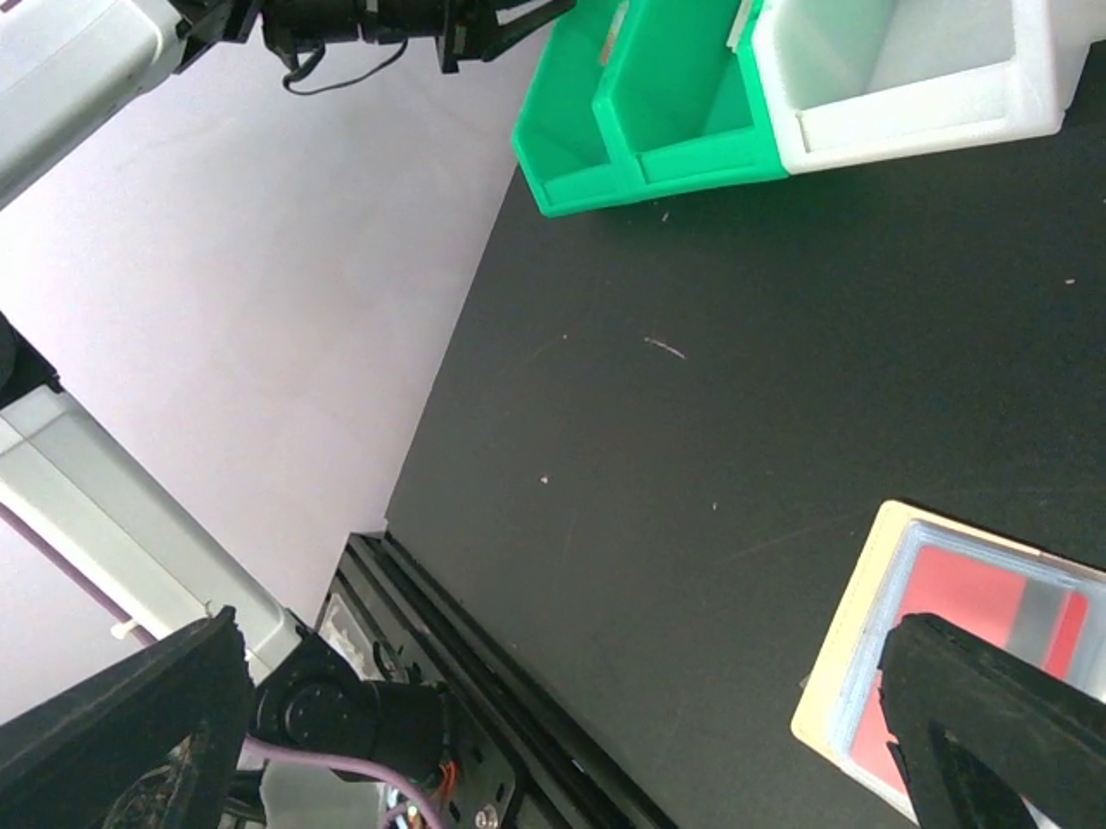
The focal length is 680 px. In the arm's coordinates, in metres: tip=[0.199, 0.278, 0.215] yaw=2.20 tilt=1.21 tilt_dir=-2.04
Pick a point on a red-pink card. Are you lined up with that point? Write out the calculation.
Red-pink card: pixel (968, 601)
Where the gripper would land if lowered straight down: (1081, 739)
Offset right in the image ~ -0.015 m
Offset up in the image ~ 0.043 m
Image right, in the arm's axes = (cos(yaw), sin(yaw)) = (cos(2.20), sin(2.20)) = (-0.589, 0.808)
Image up, in the arm's axes = (-sin(yaw), cos(yaw)) = (-0.808, -0.589)
Move = offset right * image right + offset up * image up = -0.015 * (-0.589, 0.808) + 0.043 * (-0.808, -0.589) = (-0.026, -0.037) m
Goal = tip + move = (0.199, 0.278) + (-0.026, -0.037) = (0.173, 0.241) m
Length of the move = sqrt((-0.026)**2 + (-0.037)**2) = 0.045 m
Lined up (within 0.02 m)? 0.045 >= 0.02, so no
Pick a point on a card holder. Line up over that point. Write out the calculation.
Card holder: pixel (852, 643)
Where the gripper would land if lowered straight down: (1081, 739)
Offset right in the image ~ -0.063 m
Offset up in the image ~ 0.037 m
Image right, in the arm's axes = (cos(yaw), sin(yaw)) = (cos(2.20), sin(2.20)) = (-0.589, 0.808)
Image up, in the arm's axes = (-sin(yaw), cos(yaw)) = (-0.808, -0.589)
Move = offset right * image right + offset up * image up = -0.063 * (-0.589, 0.808) + 0.037 * (-0.808, -0.589) = (0.007, -0.073) m
Goal = tip + move = (0.199, 0.278) + (0.007, -0.073) = (0.206, 0.205) m
Length of the move = sqrt(0.007**2 + (-0.073)**2) = 0.073 m
Lined up before the move (within 0.02 m)? 0.073 >= 0.02, so no
